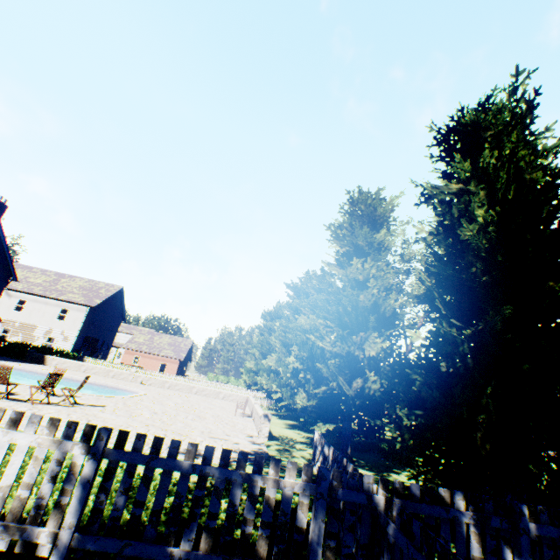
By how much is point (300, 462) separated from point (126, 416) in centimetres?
695

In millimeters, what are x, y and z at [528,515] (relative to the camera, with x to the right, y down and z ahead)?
(3280, 3107, 3689)

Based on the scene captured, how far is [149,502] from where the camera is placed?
15.8 feet

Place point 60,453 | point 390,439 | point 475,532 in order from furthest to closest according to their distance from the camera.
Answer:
1. point 390,439
2. point 475,532
3. point 60,453

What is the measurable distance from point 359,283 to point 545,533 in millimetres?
10035

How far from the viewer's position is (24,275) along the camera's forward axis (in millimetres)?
37656

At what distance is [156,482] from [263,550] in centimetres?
358

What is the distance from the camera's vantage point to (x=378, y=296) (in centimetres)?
1266

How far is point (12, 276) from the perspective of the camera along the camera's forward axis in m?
26.7

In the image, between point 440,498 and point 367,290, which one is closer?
point 440,498

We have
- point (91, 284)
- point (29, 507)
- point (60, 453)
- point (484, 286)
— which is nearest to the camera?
point (60, 453)

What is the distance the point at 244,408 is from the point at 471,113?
716 inches

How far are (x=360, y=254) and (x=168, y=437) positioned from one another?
37.1 feet

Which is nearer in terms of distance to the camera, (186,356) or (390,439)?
(390,439)

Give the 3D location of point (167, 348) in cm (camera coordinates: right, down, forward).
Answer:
(-2195, 1341, 5466)

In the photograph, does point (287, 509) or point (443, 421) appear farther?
point (443, 421)

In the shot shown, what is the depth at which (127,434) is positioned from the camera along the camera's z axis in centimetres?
333

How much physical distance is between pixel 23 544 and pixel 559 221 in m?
10.3

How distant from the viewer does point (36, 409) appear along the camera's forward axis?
931 centimetres

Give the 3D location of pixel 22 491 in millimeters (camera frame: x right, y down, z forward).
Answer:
(-2783, 2282, 3023)

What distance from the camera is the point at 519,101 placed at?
26.3ft

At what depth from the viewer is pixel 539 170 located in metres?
7.76

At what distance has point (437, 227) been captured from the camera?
7938 mm
